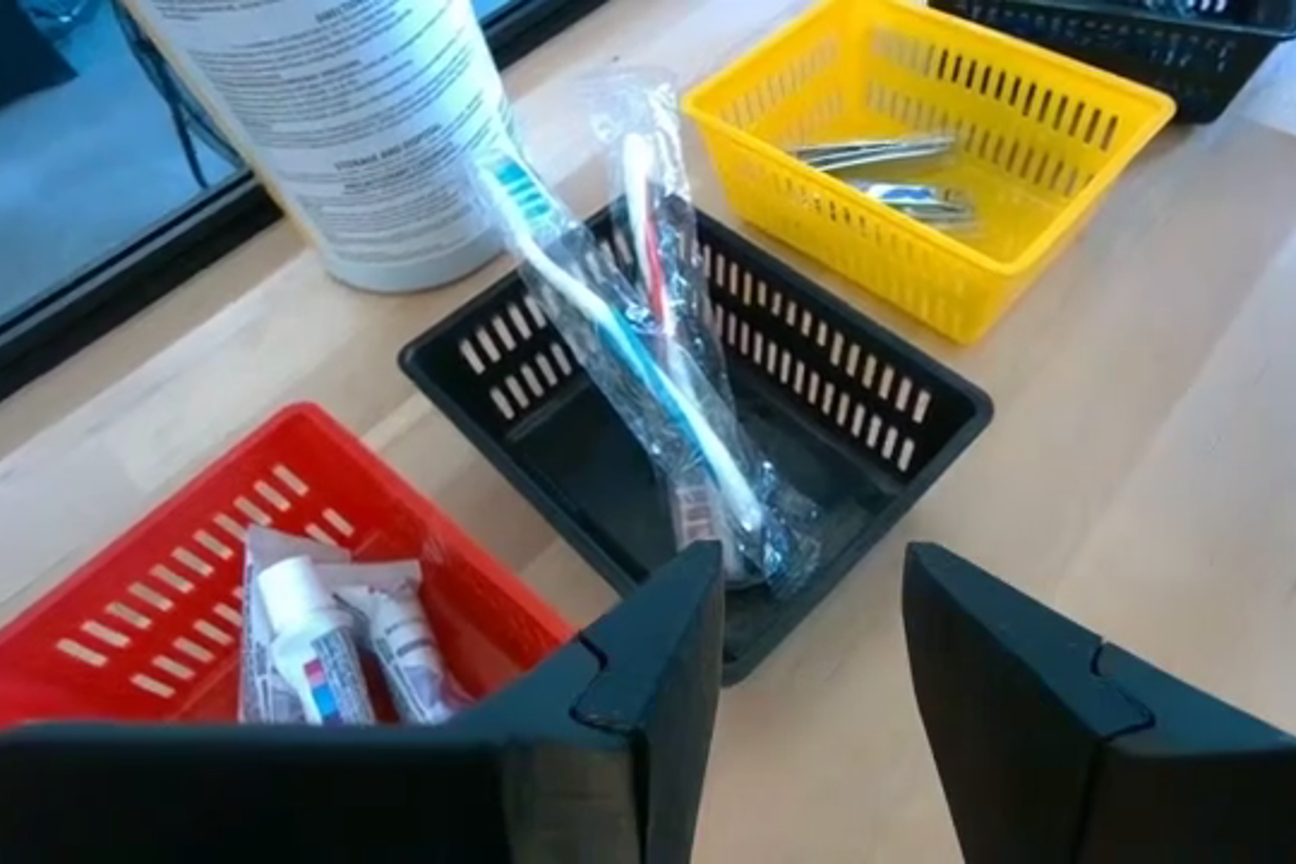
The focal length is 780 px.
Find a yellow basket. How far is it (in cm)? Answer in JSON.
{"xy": [879, 70], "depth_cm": 35.4}
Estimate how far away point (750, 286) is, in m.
0.27
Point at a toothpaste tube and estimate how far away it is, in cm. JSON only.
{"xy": [270, 704], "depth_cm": 21.8}
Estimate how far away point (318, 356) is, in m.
0.33
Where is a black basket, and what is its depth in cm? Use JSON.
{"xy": [862, 416], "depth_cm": 26.2}
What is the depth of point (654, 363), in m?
0.25
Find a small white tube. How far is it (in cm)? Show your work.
Location: (318, 668)
Edge pixels: (272, 654), (351, 636)
Span in the image = √((351 - 272)² + (654 - 636)²) = 81 px
Physical span ≈ 2.1 cm
Depth = focal length · physical span / span in the image = 780 · 2.1 / 81 = 20.2 cm
